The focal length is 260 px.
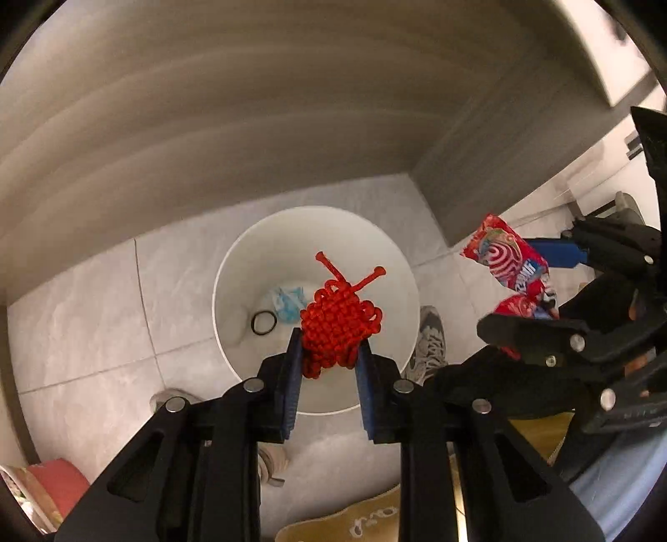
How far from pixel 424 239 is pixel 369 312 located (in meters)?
0.613

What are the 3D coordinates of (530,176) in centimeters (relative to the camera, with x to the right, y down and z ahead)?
(40.2, -20.4, 37.0)

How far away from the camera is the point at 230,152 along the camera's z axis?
0.399 meters

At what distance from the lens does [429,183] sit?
0.659m

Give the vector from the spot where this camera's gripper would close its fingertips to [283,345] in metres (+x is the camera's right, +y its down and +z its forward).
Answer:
(-0.091, 0.097, 0.355)

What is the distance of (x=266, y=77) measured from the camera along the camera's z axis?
272 millimetres

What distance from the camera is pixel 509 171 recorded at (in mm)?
413

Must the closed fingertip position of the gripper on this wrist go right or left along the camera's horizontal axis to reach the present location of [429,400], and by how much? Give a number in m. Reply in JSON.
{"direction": "right", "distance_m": 0.031}

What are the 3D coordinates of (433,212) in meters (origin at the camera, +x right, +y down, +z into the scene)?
(0.299, -0.189, 0.688)

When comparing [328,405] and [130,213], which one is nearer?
[328,405]

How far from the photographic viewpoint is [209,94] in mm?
259

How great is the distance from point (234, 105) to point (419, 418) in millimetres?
416

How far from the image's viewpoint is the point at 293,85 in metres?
0.305

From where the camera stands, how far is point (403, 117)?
453 millimetres

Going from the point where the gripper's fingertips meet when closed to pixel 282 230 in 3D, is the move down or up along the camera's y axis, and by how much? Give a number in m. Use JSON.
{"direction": "up", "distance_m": 0.095}

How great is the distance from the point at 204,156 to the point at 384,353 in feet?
1.427

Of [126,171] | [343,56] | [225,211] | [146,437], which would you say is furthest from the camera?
[225,211]

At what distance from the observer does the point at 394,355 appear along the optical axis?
0.311m

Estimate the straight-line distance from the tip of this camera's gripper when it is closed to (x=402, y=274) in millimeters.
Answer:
216

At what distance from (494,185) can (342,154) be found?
1.167 feet

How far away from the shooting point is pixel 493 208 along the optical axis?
1.614 ft

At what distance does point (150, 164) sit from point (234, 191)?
21.2 cm

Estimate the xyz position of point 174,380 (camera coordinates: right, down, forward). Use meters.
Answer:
(-0.323, 0.212, 0.430)

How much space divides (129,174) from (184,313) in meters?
0.304

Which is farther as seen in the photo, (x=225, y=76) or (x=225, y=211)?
(x=225, y=211)

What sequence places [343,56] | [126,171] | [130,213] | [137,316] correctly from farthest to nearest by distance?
[137,316] > [130,213] > [126,171] > [343,56]

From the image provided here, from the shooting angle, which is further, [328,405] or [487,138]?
[487,138]
